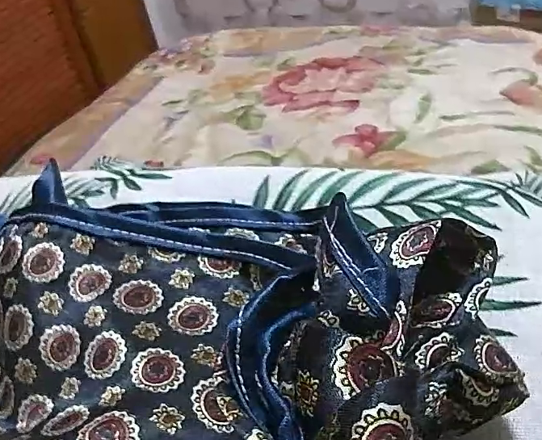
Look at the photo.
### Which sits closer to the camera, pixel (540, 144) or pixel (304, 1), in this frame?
pixel (540, 144)

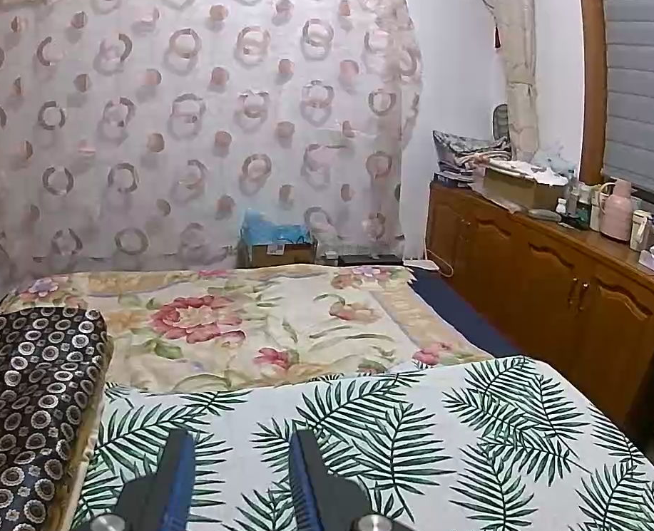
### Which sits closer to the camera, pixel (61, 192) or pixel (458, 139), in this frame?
pixel (61, 192)

